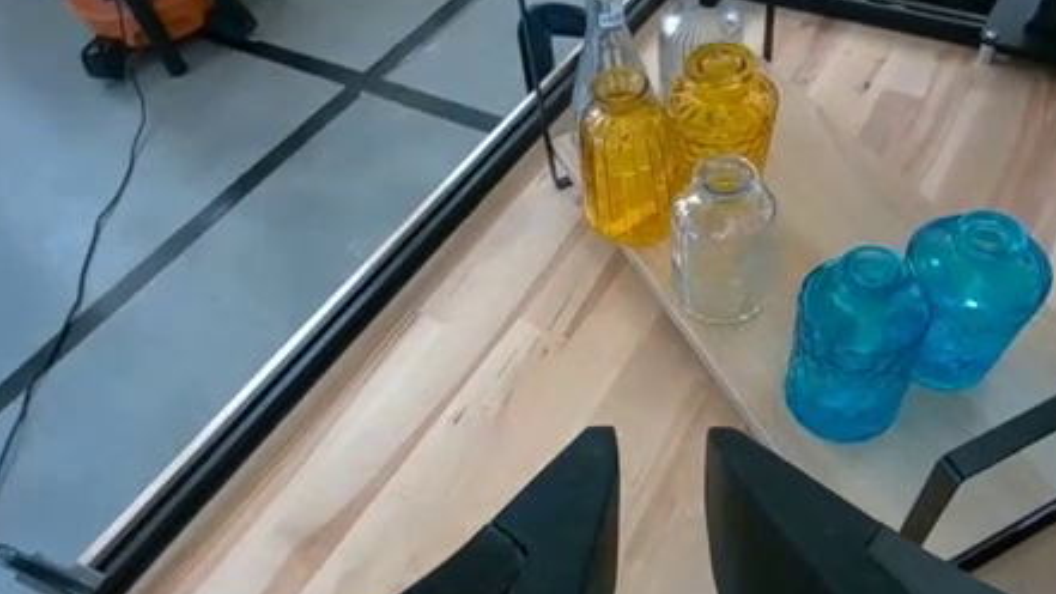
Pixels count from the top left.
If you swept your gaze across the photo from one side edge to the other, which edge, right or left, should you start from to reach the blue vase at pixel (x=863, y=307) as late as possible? left
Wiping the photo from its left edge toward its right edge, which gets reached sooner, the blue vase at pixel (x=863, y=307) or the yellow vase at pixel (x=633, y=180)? the yellow vase
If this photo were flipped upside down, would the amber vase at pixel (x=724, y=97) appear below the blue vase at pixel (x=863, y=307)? yes
